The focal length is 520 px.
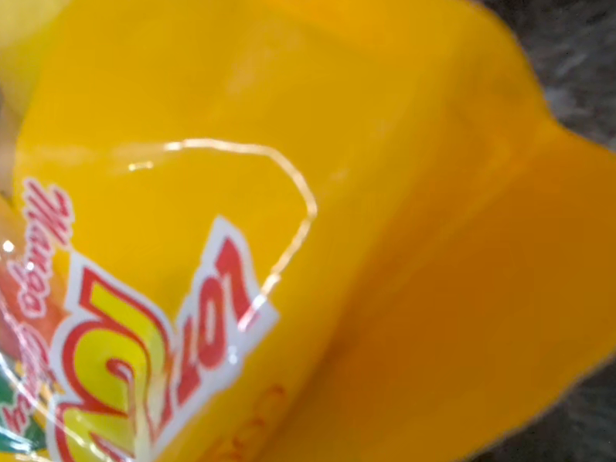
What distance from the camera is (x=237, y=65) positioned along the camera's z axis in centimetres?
6.7

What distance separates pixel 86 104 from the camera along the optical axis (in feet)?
0.229

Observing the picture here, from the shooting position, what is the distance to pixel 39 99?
0.234ft

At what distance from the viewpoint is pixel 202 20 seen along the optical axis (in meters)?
0.067

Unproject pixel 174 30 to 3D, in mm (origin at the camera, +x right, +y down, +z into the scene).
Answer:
(-18, -25, 67)

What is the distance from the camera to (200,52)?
0.220 feet

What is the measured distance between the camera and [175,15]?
0.067 meters

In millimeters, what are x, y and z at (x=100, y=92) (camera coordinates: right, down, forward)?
(-29, -19, 69)

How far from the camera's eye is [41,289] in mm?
78

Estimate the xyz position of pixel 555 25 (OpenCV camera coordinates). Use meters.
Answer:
(0.044, -0.036, 0.111)

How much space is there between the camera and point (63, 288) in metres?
0.077

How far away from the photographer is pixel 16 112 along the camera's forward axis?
7.3 cm
